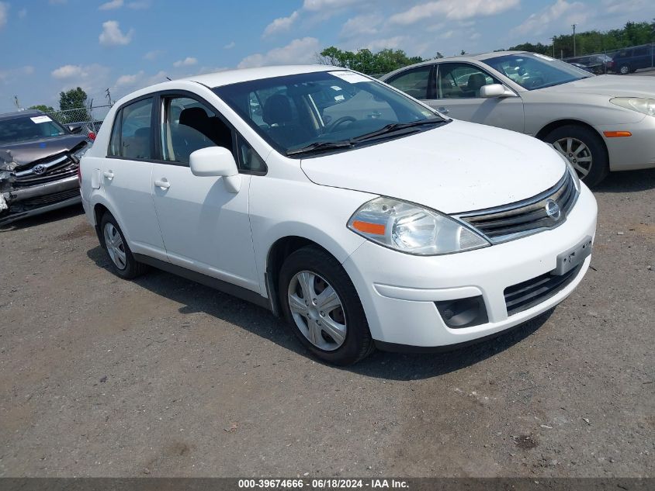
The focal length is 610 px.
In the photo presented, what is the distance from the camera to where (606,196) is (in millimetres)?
6213

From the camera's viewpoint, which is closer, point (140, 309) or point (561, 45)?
point (140, 309)

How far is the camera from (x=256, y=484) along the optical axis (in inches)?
108

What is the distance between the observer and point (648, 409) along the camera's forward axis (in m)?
2.82

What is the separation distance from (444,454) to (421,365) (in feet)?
2.68

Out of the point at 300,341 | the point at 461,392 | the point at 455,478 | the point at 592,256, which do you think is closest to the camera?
the point at 455,478

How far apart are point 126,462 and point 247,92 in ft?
8.07

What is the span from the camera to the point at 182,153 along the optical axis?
440 centimetres

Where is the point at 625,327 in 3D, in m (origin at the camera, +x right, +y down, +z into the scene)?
(1.76, 0.49, 3.59)

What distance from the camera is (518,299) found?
10.3ft

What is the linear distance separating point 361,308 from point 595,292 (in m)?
1.86

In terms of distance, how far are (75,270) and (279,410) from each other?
4012mm

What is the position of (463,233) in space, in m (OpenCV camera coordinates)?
(0.68, -0.06, 3.02)

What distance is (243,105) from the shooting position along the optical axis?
4.01m

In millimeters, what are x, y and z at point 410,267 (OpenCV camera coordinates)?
(404, 106, 2959)

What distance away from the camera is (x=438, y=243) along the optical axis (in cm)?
300

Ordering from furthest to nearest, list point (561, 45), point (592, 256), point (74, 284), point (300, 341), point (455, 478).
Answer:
point (561, 45) → point (74, 284) → point (592, 256) → point (300, 341) → point (455, 478)

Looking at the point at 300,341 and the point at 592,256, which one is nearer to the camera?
the point at 300,341

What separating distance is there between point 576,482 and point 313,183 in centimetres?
196

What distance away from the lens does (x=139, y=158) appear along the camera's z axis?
4851mm

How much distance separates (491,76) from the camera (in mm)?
7236

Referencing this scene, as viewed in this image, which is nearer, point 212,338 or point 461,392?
point 461,392

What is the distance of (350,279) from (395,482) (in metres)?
1.05
